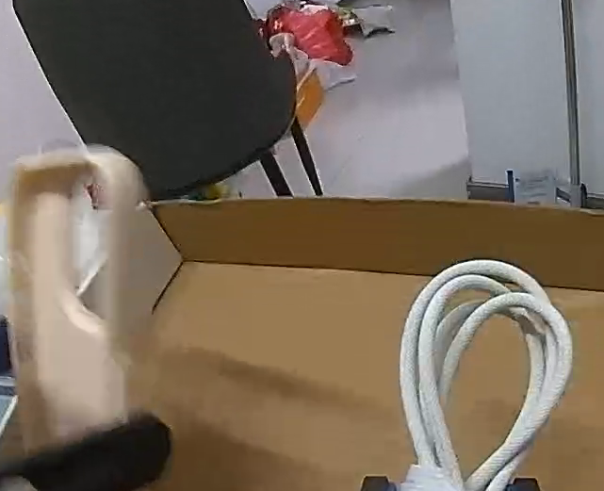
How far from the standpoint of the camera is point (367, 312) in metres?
0.23

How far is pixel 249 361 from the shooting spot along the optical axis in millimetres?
229

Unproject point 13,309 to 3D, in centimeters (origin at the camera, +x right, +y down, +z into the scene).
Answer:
(-9.8, 1.7, 17.7)

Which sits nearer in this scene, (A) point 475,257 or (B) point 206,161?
(A) point 475,257

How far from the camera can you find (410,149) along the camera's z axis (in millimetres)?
1783

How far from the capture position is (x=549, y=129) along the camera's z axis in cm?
119.5

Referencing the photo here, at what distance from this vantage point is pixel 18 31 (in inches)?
61.61

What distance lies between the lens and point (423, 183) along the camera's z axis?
5.306 ft

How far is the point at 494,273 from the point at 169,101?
0.94 m

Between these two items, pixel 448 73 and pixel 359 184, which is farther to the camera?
pixel 448 73

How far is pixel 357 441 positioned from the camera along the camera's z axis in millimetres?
188

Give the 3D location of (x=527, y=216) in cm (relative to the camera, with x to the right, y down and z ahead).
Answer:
(7.9, -1.2, 19.5)

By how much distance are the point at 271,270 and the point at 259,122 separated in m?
0.88

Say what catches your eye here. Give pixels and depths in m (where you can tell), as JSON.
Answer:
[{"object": "dark chair", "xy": [154, 57], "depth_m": 0.920}, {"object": "coiled white cable", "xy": [482, 358]}, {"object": "cardboard box", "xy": [276, 337], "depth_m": 0.234}]

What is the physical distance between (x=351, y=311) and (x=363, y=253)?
0.03m

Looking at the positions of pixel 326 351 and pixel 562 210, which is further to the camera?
pixel 326 351

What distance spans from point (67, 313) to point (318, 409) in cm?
9.6

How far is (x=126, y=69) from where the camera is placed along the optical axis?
0.93 metres
